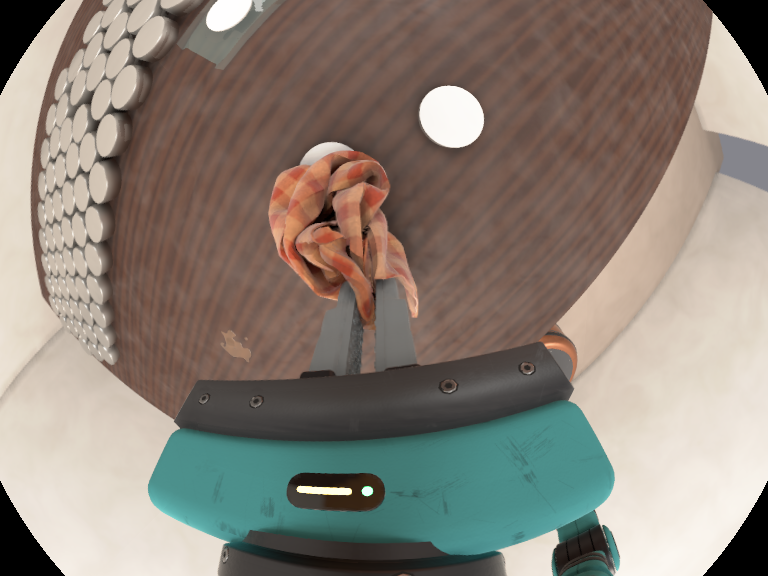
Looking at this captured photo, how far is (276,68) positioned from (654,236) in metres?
2.098

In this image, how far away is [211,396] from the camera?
0.062 metres

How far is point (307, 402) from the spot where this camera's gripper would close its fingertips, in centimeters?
9.8

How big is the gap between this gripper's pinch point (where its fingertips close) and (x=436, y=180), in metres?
0.171

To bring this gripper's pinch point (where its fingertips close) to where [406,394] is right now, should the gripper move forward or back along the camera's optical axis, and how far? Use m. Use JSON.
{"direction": "back", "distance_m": 0.095}

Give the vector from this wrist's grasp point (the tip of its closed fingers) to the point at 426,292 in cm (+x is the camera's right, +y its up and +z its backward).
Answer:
(6.1, -0.3, -17.0)

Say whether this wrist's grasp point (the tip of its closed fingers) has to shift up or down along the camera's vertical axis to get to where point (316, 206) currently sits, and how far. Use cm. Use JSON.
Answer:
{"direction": "up", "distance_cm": 6.3}

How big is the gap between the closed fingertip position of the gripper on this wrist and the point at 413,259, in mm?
159

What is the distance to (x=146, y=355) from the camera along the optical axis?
38.3cm

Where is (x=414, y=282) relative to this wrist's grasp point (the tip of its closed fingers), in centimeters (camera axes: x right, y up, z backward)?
(4.2, 0.9, -13.6)

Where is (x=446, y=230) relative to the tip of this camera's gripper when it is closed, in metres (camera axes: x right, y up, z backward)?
(0.079, 0.068, -0.132)

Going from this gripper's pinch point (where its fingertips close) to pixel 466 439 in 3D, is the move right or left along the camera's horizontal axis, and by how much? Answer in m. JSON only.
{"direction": "right", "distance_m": 0.024}

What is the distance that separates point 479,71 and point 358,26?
13.8 cm

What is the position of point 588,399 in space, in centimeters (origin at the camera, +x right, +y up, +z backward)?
(153.5, -83.7, -138.9)

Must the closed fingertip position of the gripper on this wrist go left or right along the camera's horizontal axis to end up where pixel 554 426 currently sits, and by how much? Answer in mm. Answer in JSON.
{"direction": "right", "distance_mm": 43}

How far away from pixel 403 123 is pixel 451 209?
10.8 centimetres

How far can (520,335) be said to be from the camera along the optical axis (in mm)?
364

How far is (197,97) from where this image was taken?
7.50 inches

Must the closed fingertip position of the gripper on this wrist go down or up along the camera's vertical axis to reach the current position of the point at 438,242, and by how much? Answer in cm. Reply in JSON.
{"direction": "up", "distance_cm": 5.5}

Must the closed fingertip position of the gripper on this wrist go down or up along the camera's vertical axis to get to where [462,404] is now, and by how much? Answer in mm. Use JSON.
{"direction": "down", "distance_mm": 23}
